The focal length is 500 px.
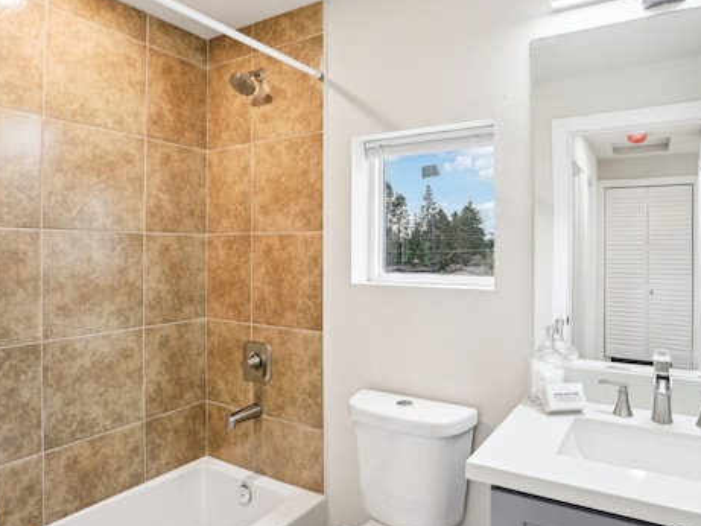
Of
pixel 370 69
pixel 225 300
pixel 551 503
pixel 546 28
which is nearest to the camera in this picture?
pixel 551 503

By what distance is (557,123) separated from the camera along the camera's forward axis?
1508 millimetres

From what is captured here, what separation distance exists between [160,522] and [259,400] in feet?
2.09

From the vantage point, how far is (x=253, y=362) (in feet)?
7.14

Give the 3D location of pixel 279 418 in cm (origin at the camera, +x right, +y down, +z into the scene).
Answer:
(-30, 65, 213)

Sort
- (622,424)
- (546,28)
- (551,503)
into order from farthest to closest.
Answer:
(546,28) > (622,424) > (551,503)

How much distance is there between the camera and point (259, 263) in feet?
7.17

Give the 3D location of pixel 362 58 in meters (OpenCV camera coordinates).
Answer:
(0.05, -0.77, 1.90)

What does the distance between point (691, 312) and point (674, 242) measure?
20 centimetres

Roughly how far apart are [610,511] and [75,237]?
6.26 ft

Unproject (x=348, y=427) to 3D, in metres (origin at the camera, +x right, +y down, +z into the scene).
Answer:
(0.00, 0.64, 1.95)

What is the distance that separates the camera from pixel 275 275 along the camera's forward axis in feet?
7.01

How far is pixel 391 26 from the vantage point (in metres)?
1.83

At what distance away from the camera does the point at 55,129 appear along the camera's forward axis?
1.86 metres

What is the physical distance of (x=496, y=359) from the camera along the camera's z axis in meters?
1.61

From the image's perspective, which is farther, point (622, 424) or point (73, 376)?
point (73, 376)

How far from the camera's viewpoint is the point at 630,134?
4.54 ft

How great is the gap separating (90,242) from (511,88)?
163 centimetres

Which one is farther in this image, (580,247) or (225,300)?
(225,300)

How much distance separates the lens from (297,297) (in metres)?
2.08

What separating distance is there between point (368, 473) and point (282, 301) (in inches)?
30.6

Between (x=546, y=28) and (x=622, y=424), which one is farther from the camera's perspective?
(x=546, y=28)

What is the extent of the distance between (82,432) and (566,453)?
1.71 m
